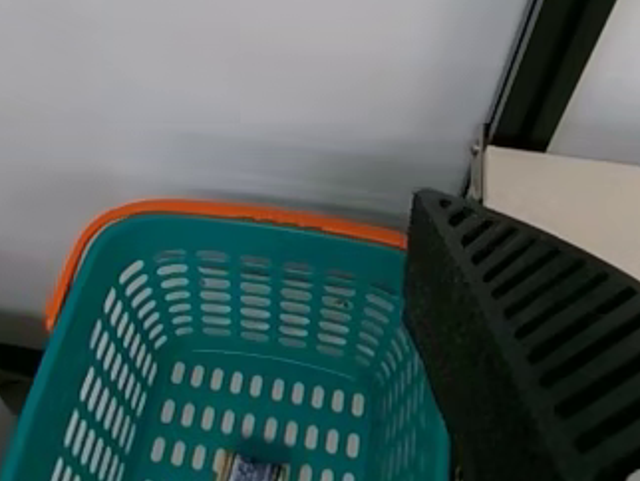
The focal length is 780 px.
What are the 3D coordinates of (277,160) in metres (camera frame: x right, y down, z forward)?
(-0.040, -0.075, 0.717)

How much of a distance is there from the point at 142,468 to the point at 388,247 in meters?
0.28

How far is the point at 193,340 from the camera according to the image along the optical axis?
715 millimetres

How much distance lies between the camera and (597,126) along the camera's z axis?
2.086ft

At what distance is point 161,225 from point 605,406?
1.781 feet

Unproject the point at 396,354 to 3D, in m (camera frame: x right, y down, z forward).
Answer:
(0.060, 0.092, 0.640)

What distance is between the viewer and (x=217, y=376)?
70.7 cm

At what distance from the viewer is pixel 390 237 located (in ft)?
1.97

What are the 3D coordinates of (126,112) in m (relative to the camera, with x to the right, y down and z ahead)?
(-0.175, -0.116, 0.685)

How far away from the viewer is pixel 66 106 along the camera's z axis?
68.5cm

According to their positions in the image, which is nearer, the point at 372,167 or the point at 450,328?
the point at 450,328

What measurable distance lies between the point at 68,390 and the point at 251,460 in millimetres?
168

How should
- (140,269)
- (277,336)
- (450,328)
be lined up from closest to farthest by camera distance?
1. (450,328)
2. (140,269)
3. (277,336)

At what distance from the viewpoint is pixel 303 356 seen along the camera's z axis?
713 mm

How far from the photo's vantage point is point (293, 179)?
2.430 ft

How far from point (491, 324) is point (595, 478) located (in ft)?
0.08

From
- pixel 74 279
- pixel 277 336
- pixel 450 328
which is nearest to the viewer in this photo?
pixel 450 328

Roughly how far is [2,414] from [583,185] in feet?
2.14

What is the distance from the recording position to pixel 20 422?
47.0 centimetres

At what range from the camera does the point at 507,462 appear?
9.5 cm

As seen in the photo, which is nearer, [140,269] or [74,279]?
[74,279]

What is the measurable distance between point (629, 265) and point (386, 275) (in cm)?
17.1

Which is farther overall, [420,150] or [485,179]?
[420,150]
